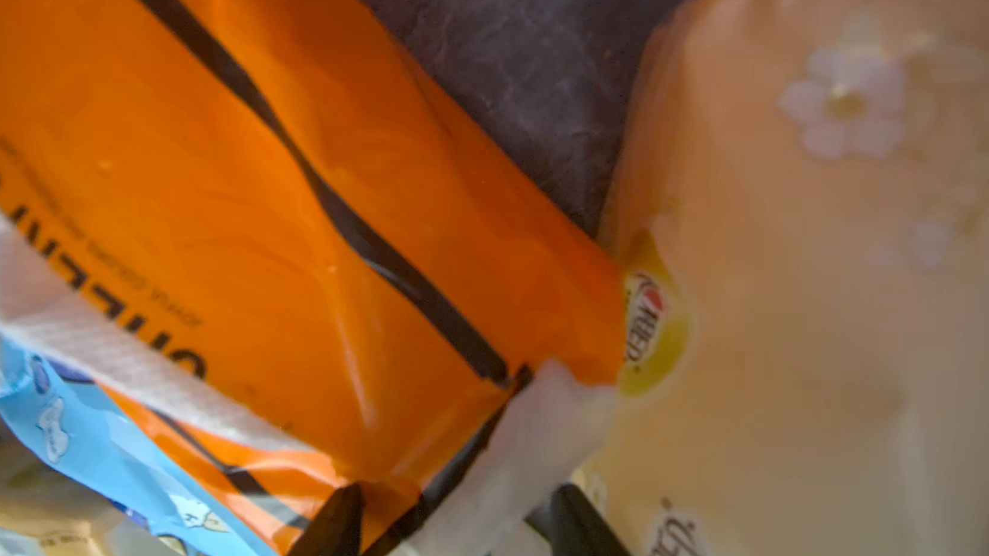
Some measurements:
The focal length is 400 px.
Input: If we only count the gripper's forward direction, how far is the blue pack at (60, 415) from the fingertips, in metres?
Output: 0.039 metres
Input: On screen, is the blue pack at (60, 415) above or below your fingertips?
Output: Above
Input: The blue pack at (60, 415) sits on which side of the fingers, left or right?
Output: Left
